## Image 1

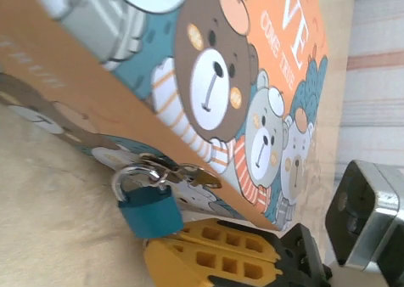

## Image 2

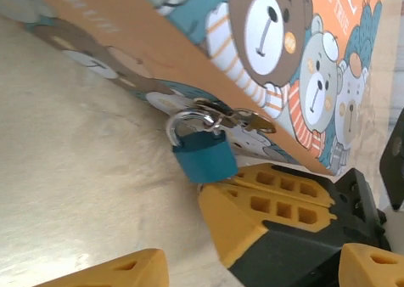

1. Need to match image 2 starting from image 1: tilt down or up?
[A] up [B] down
B
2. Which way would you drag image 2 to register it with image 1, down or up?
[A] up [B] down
B
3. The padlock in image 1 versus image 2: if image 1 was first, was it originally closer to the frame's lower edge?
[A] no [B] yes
B
